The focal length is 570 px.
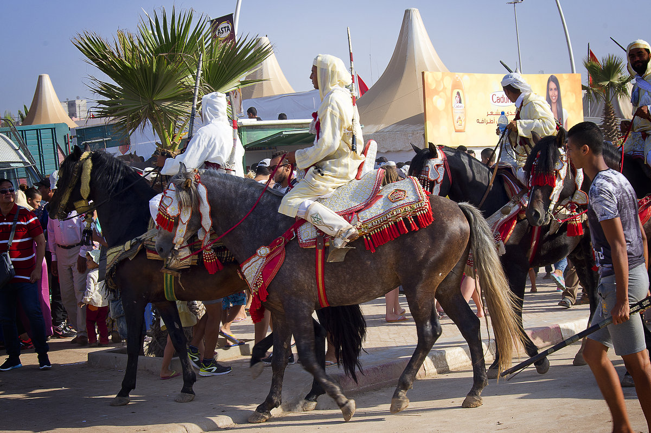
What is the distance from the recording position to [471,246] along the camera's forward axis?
4.91 meters

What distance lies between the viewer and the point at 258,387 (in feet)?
18.8

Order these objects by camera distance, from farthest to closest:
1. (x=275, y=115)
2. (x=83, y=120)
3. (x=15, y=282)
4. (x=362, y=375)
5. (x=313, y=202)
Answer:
1. (x=83, y=120)
2. (x=275, y=115)
3. (x=15, y=282)
4. (x=362, y=375)
5. (x=313, y=202)

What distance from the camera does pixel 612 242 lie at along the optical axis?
11.4ft

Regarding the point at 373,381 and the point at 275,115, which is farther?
the point at 275,115

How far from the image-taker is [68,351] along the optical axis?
8.33 m

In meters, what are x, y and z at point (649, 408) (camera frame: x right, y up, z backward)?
(1.97, -1.17, -3.46)

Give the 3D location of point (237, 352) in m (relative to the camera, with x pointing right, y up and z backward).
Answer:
(-1.10, -1.71, -7.10)

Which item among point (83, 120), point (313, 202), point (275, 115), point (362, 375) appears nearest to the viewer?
point (313, 202)

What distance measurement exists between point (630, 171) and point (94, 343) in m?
7.67

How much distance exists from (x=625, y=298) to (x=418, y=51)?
24.2m

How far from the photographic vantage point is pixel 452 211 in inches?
189

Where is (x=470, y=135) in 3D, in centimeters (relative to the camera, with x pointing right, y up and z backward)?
(536, 298, -2095)

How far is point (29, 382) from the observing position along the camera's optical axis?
21.4ft

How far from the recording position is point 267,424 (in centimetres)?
484

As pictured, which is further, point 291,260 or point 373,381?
point 373,381

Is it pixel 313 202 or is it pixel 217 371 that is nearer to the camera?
pixel 313 202

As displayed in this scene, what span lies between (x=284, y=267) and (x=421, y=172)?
2227 mm

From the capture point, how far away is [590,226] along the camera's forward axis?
387cm

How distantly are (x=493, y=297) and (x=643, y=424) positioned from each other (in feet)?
4.58

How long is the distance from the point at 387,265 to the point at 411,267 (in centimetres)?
20

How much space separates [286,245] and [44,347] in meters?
4.22

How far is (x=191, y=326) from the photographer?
668 centimetres
